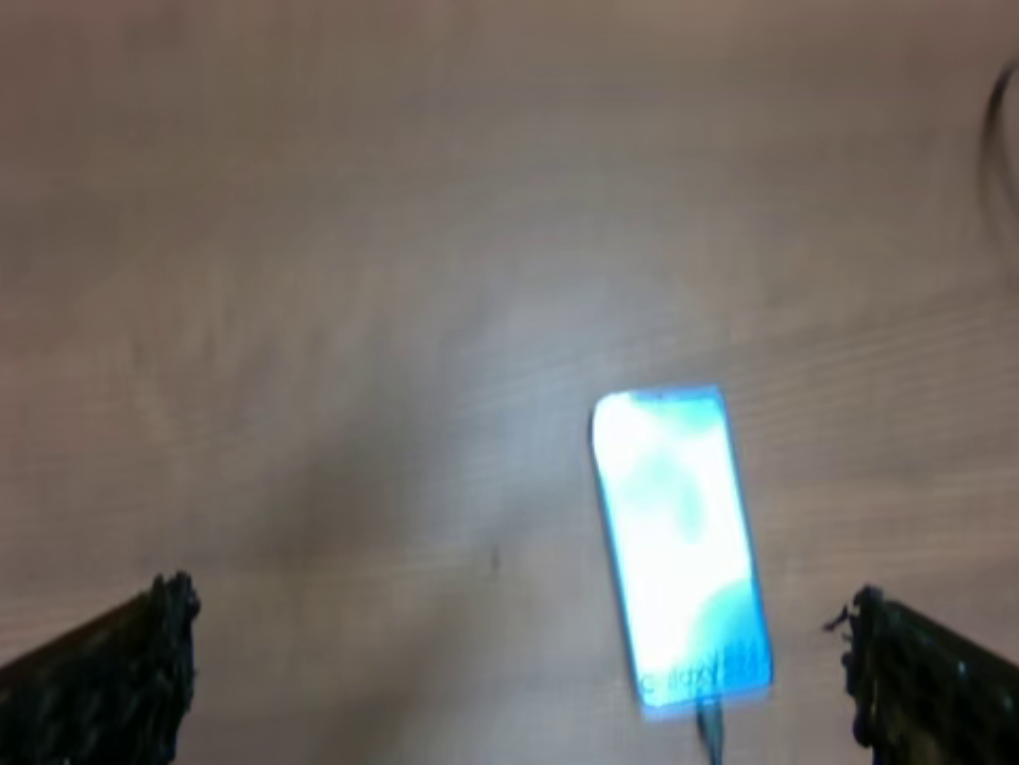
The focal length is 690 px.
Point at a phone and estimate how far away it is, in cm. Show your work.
Position in the image: (693, 617)
Edge pixels: (652, 390), (708, 698)
Apparent size = √((708 - 652)² + (698 - 390)²) = 313 px
True size ≈ 16.4 cm
Depth = focal length × true size / apparent size = 690 × 16.4 / 313 = 36.2 cm
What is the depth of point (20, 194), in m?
0.366
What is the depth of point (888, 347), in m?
0.410
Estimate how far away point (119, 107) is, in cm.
38.0
